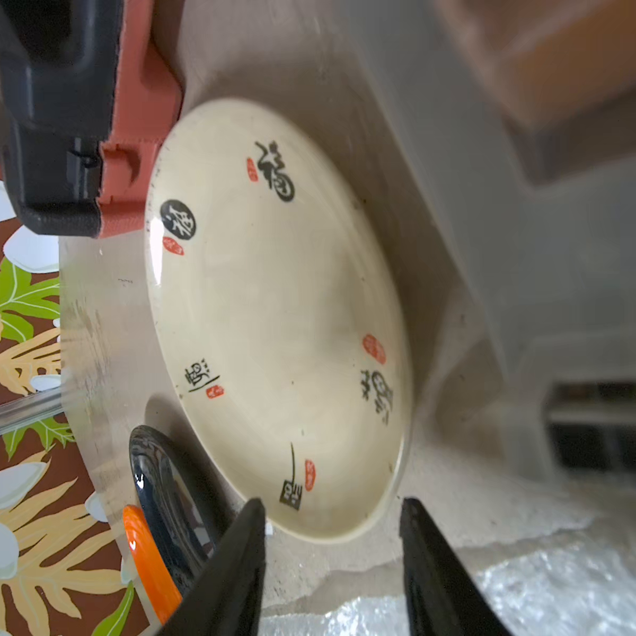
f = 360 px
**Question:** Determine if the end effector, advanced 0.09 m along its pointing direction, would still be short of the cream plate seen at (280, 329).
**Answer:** No

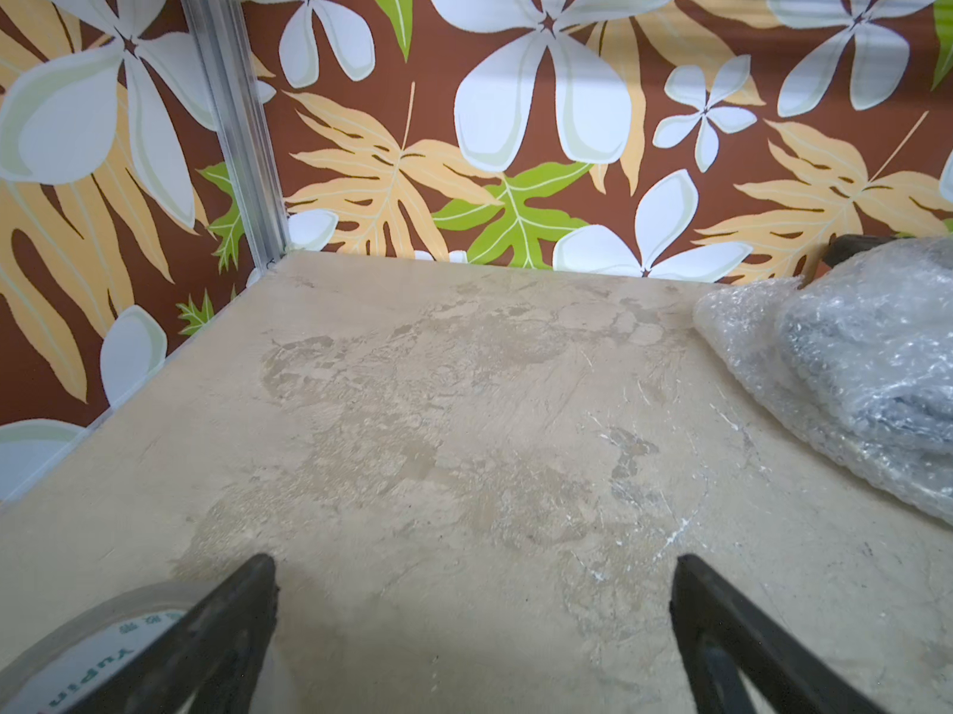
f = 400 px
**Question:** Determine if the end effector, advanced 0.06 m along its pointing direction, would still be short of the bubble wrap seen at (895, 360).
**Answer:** Yes

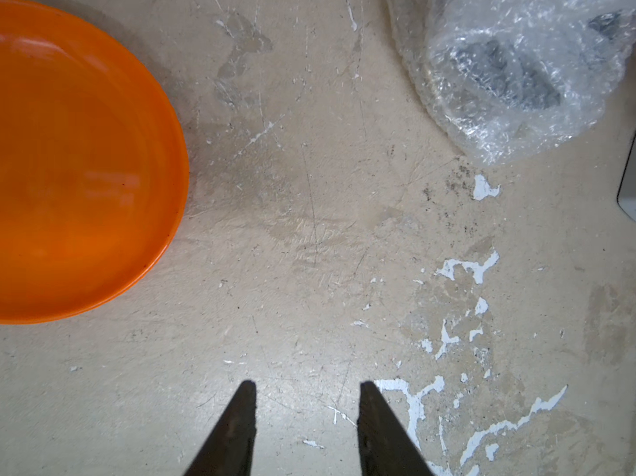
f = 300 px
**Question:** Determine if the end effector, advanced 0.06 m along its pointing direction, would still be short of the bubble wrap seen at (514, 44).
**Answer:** Yes

